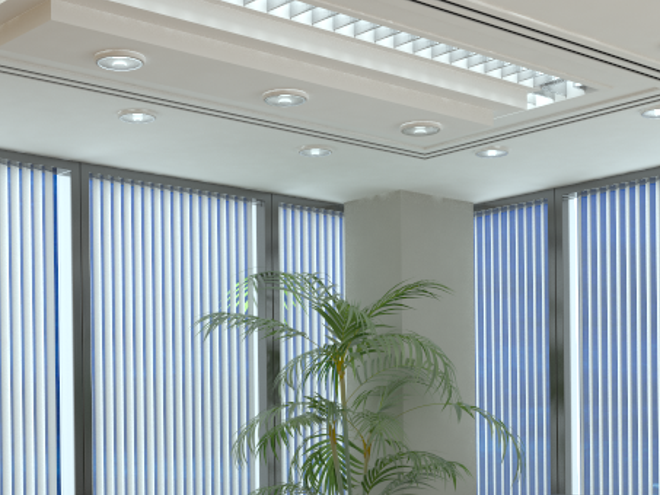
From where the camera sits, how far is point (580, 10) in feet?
19.3

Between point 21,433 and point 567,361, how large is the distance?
393 centimetres

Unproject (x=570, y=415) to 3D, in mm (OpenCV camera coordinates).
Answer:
(1748, 1217, 9315)

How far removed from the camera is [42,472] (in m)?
8.11

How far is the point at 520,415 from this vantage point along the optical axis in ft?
32.0

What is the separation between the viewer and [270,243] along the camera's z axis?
9.51 metres

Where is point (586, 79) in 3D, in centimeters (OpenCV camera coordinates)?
(132, -85, 690)

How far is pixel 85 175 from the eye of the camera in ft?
27.9

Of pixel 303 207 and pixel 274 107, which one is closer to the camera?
pixel 274 107

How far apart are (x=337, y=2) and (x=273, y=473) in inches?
175

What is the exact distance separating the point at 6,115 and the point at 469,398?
4.21 metres

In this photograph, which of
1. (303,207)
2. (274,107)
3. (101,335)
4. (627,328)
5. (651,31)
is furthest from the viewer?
(303,207)

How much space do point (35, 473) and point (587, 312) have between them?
4102mm

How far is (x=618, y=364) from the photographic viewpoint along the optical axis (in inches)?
359

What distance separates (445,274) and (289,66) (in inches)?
155

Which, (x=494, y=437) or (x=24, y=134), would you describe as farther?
(x=494, y=437)

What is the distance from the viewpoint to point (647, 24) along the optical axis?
6066 mm

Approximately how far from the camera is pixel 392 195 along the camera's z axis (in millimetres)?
9607

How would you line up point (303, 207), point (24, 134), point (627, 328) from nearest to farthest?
point (24, 134)
point (627, 328)
point (303, 207)

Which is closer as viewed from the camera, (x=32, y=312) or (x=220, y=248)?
(x=32, y=312)

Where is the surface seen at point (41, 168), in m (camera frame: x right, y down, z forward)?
(-1.85, -0.50, 8.38)

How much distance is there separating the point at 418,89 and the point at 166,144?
2.05 m

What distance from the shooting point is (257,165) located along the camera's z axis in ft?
28.5
